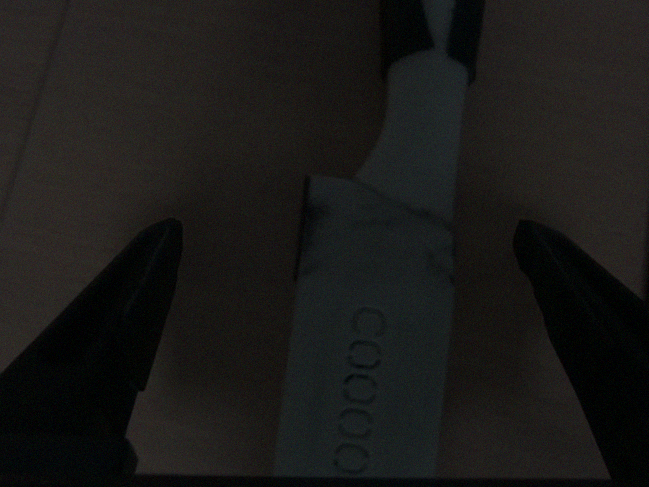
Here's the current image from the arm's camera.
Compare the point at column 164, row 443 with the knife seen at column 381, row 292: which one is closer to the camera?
the knife seen at column 381, row 292
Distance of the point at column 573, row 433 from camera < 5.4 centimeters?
nope
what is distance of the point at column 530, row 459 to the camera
roughly 13.1 centimeters
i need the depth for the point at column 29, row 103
roughly 14.0 centimeters
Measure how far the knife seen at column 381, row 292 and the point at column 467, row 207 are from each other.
roughly 5.2 centimeters
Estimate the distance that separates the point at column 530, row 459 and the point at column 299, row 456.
roughly 7.4 centimeters
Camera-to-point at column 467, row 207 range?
roughly 13.9 centimeters
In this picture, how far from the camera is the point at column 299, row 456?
roughly 10.2 centimeters
